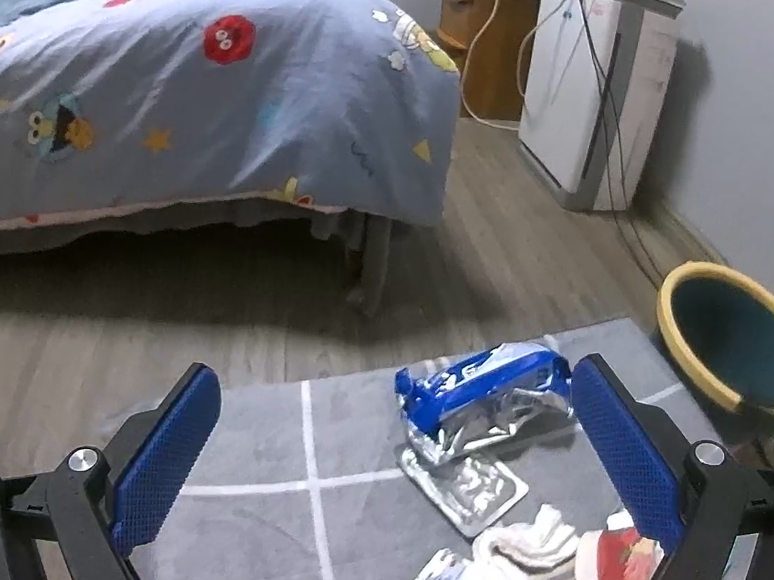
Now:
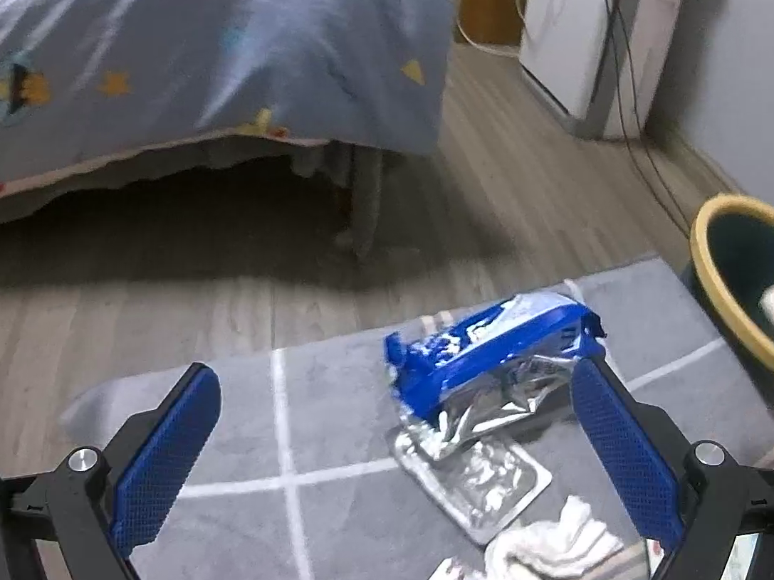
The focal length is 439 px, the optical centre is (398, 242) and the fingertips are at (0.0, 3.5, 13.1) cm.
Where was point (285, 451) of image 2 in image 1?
[311, 460]
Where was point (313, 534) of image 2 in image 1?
[332, 527]
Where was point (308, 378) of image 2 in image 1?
[331, 404]
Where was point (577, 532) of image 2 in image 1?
[549, 533]
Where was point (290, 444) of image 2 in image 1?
[315, 454]
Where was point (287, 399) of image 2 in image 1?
[313, 419]
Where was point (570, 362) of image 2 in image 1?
[543, 394]
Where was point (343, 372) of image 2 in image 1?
[361, 399]
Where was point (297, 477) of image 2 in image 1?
[320, 481]
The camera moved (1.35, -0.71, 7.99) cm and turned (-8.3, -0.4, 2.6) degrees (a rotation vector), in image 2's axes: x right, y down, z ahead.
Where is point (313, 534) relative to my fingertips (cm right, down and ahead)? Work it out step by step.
Match in image 1: (332, 527)
Lens distortion: significant, but it mostly cancels in the depth
Without the rotation = (332, 527) rotated by (8.3, 0.4, -2.6) degrees = (351, 446)
Parallax in y = 446 - 534 = -88 px
Pixels from centre = 446 - 242 = 204 px
Depth = (focal length · move down - pixels from centre · move ahead) / parallax = (439 · (-0.71) - 204 · 7.99) / (-88) = (-311.69 - 1629.96) / (-88) = -1941.65 / (-88) = 22.1 cm
Right of the camera ≈ -5.1 cm
Down from the camera ≈ 17.8 cm
From the fingertips = (right, down, depth) - fingertips = (-5.1, 17.8, 22.1) - (0.0, 3.5, 13.1) = (-5.1, 14.3, 9.0) cm
Between the fingers? no
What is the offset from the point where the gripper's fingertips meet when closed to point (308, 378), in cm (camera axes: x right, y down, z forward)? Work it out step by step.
Match in image 1: (331, 404)
Lens distortion: too large to triangulate
Depth ≈ 29.6 cm
Right of the camera ≈ -6.4 cm
Down from the camera ≈ 9.7 cm
From the fingertips = (right, down, depth) - fingertips = (-6.4, 9.7, 29.6) - (0.0, 3.5, 13.1) = (-6.4, 6.2, 16.5) cm
Between the fingers? no
